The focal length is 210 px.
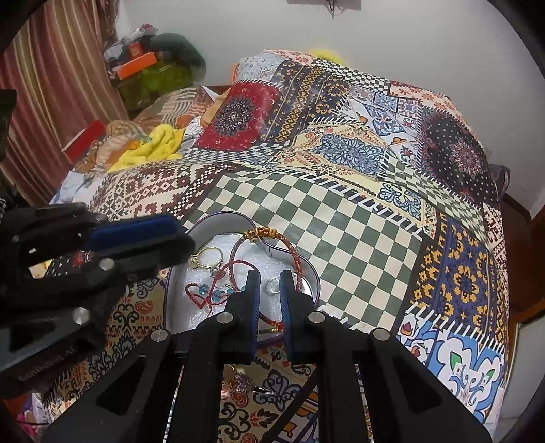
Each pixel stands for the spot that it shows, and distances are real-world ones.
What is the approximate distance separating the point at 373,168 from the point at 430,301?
0.628 feet

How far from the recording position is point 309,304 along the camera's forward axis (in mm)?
89

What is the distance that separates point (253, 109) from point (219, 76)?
127.0cm

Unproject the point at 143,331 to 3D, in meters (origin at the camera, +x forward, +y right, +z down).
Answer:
(0.138, -0.101, 0.088)

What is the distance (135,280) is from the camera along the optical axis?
7.9 centimetres

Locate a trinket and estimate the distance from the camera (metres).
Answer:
(240,380), 0.113 metres

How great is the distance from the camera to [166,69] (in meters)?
1.071

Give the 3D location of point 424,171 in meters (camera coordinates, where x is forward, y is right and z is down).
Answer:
(0.322, 0.317, -0.107)

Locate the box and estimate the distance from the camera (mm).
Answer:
(177, 290), 127 mm

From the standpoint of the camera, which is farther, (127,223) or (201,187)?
(201,187)

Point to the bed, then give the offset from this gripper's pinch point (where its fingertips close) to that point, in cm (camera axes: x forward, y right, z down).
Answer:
(341, 218), offset (4.5, 6.4, -4.3)

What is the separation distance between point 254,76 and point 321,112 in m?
0.208

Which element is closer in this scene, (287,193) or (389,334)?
(389,334)

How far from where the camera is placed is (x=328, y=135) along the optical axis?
0.315 meters

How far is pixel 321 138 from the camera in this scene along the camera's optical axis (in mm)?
315

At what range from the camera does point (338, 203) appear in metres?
0.180

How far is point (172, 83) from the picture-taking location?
46.84 inches

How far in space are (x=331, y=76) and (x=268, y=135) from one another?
29.5cm

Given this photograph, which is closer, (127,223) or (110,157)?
(127,223)

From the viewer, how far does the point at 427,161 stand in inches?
13.09

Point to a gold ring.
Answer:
[208, 256]
